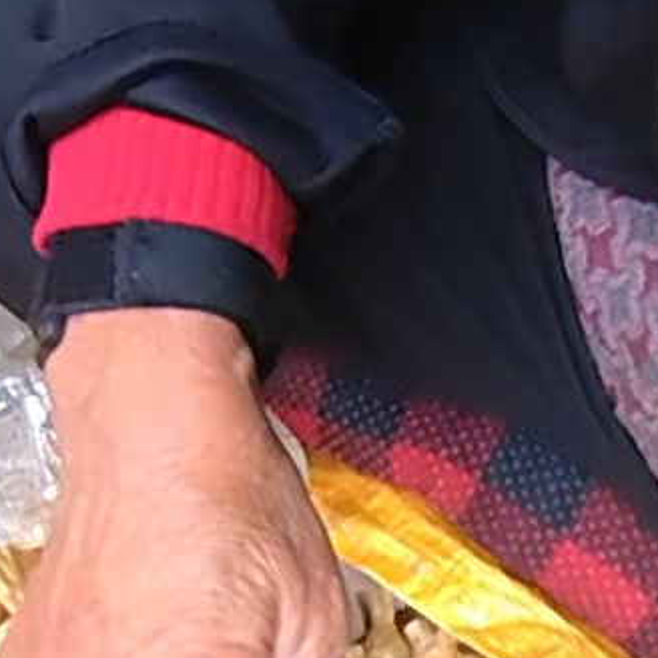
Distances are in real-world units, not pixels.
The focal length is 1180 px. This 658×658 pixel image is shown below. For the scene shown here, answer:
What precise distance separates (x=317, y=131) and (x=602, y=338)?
0.443ft

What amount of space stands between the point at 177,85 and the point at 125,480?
0.100 meters

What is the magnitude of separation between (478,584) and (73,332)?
28.7 cm

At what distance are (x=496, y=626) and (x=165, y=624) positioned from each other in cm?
29.6

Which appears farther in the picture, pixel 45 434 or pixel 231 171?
pixel 45 434

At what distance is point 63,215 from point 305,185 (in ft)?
0.215

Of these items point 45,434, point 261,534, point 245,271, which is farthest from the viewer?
point 45,434

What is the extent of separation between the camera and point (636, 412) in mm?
387

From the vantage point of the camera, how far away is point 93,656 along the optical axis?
0.261 m

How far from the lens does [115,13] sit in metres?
0.299

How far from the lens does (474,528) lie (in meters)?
0.534

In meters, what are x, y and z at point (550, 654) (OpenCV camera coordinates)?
(0.093, 0.136, 0.518)

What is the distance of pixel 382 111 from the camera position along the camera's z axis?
0.324 meters

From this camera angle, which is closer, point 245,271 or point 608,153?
point 245,271

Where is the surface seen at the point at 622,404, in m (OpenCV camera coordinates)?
(0.096, 0.024, 0.396)

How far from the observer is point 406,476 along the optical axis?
543 mm

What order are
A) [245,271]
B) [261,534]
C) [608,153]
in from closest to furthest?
[261,534], [245,271], [608,153]

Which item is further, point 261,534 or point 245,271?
point 245,271

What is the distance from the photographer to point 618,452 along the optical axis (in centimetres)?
43.3

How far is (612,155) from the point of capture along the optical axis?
0.399m

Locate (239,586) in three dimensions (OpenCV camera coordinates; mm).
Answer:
(-20, 55, 262)

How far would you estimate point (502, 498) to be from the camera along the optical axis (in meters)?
0.529
